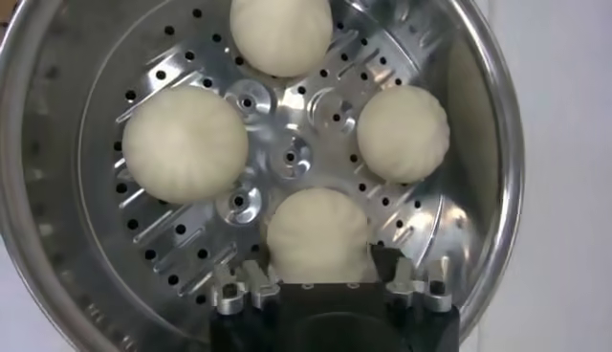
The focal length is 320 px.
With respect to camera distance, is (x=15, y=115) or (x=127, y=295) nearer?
(x=15, y=115)

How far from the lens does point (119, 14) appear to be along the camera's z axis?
20.2 centimetres

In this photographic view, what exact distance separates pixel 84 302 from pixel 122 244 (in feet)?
0.182

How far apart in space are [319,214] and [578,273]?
1.128ft

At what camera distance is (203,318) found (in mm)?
213

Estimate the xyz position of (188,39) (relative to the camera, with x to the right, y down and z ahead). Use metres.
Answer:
(-0.087, -0.104, 0.228)

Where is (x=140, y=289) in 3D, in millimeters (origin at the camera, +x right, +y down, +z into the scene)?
(-107, 68, 198)

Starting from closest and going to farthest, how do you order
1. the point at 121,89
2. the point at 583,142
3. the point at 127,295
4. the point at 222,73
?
the point at 127,295 < the point at 121,89 < the point at 222,73 < the point at 583,142

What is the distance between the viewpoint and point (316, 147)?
249 mm

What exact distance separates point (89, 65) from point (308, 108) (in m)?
0.148

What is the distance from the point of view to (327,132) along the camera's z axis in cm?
25.3

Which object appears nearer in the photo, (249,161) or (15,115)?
(15,115)

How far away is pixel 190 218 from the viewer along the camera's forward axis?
0.219 meters

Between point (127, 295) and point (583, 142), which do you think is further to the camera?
point (583, 142)

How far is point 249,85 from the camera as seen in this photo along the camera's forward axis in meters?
0.238

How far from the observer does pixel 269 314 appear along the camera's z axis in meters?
0.144

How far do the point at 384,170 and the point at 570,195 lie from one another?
0.965 feet

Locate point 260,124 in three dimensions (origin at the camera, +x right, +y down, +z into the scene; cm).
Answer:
(-3.6, -4.3, 23.9)

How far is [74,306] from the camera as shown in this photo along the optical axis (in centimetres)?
13.9

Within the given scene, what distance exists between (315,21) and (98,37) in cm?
13.8

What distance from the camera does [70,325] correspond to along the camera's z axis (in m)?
0.134

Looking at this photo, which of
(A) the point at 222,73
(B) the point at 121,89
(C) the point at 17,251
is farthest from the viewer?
(A) the point at 222,73

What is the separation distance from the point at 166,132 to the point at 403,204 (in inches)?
7.40
